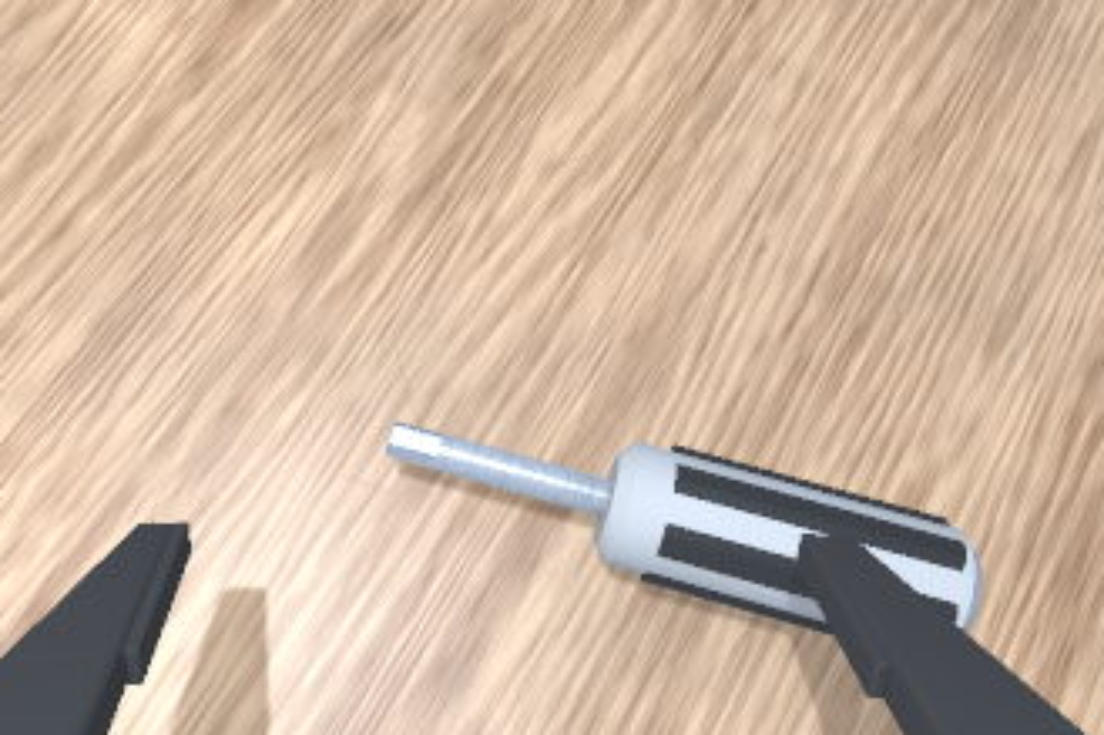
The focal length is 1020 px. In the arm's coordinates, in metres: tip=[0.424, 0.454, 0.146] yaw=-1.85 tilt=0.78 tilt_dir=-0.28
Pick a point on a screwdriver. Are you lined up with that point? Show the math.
Screwdriver: pixel (719, 525)
Going straight down, the gripper lands at: (478, 583)
Error right in the image ≈ 0.041 m
Error up in the image ≈ 0.008 m
Image right, in the arm's axes = (cos(yaw), sin(yaw)) = (cos(-1.85), sin(-1.85)) = (-0.276, -0.961)
Image up, in the arm's axes = (-sin(yaw), cos(yaw)) = (0.961, -0.276)
Move = error right × image right + error up × image up = 0.041 × (-0.276, -0.961) + 0.008 × (0.961, -0.276) = (-0.004, -0.042) m
Target = tip + move = (0.424, 0.454) + (-0.004, -0.042) = (0.420, 0.412) m
Length of the move = √((-0.004)² + (-0.042)²) = 0.042 m
Lined up (within 0.02 m)? 0.042 ≥ 0.02, so no
